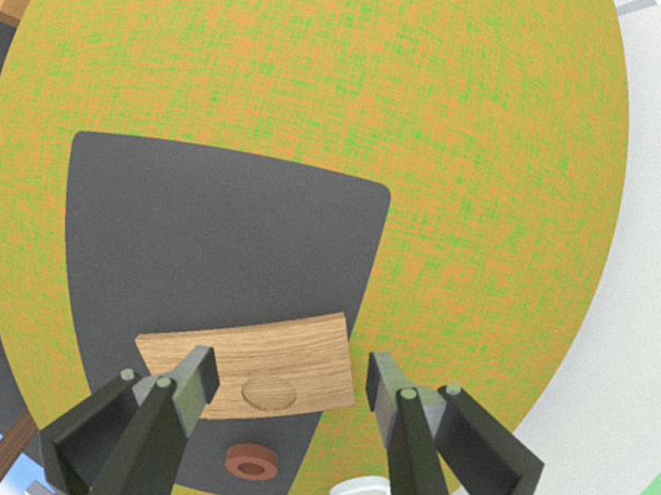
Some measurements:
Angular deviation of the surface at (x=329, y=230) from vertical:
90 degrees
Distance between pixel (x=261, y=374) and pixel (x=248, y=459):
12.7 cm
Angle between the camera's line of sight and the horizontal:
74 degrees
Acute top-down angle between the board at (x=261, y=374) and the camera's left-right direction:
8 degrees
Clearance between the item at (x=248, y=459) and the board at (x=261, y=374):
5.8 cm
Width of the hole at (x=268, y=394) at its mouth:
4.9 cm
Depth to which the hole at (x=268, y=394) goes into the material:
0.5 cm
